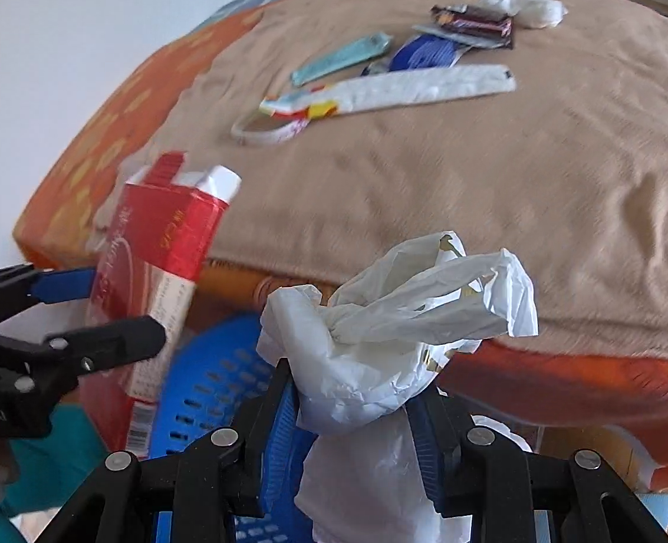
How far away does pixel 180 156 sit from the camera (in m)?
0.170

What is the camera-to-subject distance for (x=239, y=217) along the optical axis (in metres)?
0.252

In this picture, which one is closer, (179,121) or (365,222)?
(365,222)

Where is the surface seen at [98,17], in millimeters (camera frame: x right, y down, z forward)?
(-631, -666, 624)

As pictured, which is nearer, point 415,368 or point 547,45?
point 415,368

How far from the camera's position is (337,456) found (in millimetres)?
117

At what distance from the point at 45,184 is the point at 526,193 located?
87.2 cm

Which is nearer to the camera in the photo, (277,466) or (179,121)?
(277,466)

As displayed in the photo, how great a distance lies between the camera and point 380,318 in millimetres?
102

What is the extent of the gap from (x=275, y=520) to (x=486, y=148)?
433 mm

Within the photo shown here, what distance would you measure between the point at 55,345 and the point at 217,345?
19.3cm

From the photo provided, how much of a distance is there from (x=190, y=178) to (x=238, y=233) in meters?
0.088

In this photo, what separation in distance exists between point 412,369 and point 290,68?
354 mm

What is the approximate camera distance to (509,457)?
0.064 meters

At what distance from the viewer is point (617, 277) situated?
0.146 meters

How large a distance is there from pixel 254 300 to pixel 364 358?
13.0 centimetres

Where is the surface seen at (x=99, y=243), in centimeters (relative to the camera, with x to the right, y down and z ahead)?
(-24.5, -3.0, 32.2)

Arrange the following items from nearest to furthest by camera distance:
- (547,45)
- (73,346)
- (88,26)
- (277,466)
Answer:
1. (277,466)
2. (73,346)
3. (547,45)
4. (88,26)

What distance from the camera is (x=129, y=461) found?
0.065m

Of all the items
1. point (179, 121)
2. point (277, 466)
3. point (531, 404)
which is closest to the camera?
point (277, 466)

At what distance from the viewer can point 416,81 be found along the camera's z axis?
0.242 metres

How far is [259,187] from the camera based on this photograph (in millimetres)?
258

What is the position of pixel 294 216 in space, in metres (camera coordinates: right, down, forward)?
(-0.026, -0.035, 0.233)
